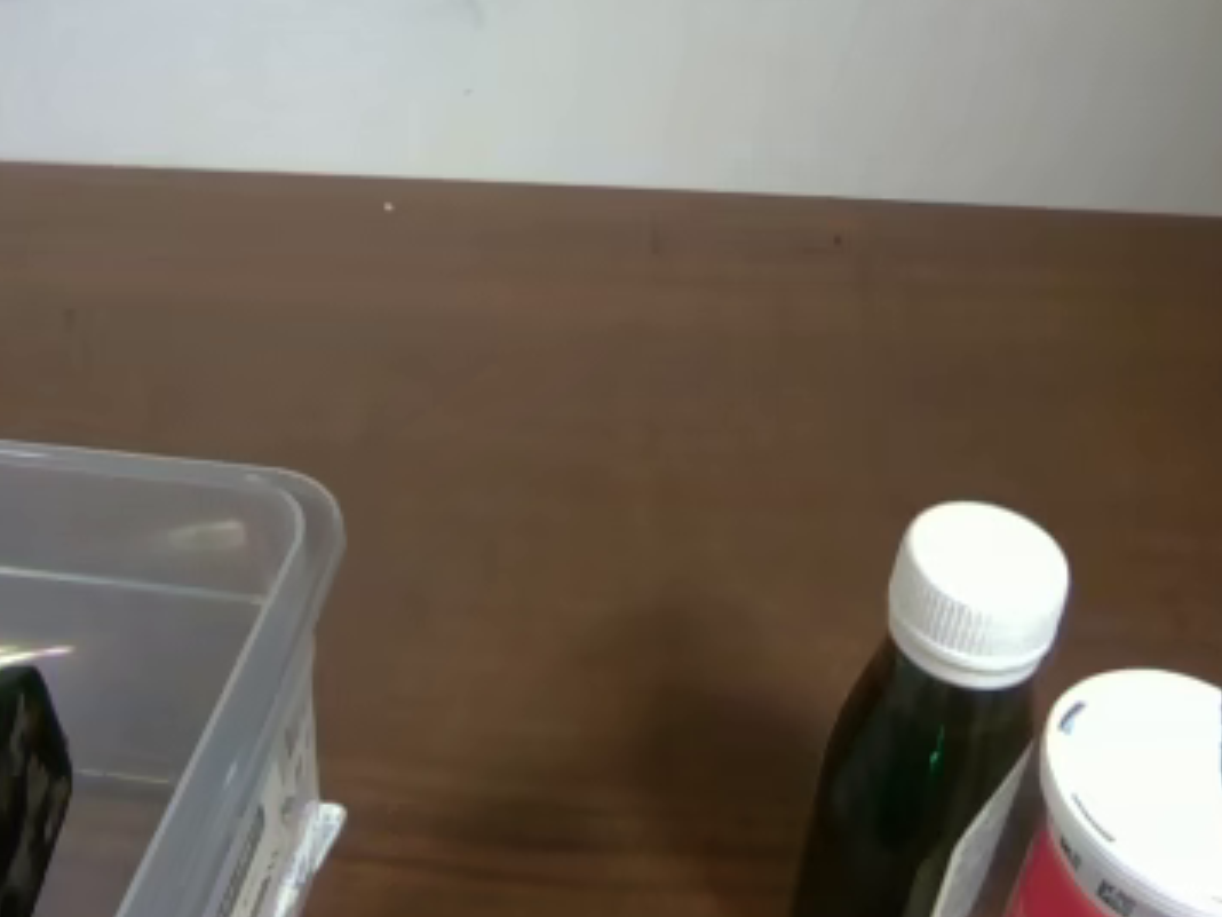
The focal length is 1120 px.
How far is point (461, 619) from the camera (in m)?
0.335
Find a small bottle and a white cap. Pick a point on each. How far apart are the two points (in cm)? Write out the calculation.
Small bottle: at (925, 764), depth ≈ 20.8 cm
White cap: at (976, 582), depth ≈ 19.4 cm
Difference in the image plane ≈ 3.8 cm
Depth difference = 20.8 - 19.4 = 1.4 cm
Straight-line distance = sqrt(difference in the image plane^2 + depth difference^2) = sqrt(3.8^2 + 1.4^2) = 4.0 cm
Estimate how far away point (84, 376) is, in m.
0.443
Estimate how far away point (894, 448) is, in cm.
41.9
